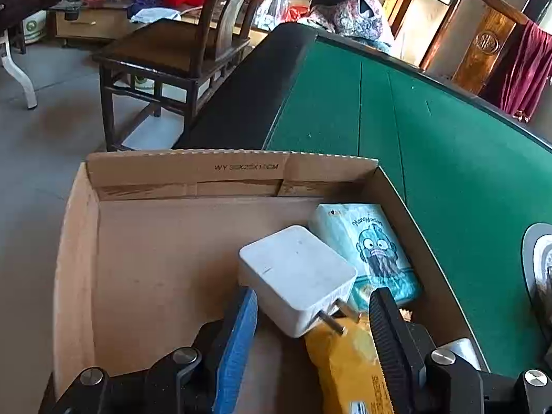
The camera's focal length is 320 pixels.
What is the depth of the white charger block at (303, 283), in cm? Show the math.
Physical size ≈ 5.0 cm
Opposite edges: (266, 236), (326, 312)
Apparent size = √((326 − 266)² + (312 − 236)²) = 97 px
Distance = focal length × physical size ÷ apparent size = 320 × 5.0 ÷ 97 = 16.5 cm
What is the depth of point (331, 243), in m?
0.194
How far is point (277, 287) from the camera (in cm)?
15.1
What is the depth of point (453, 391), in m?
0.063
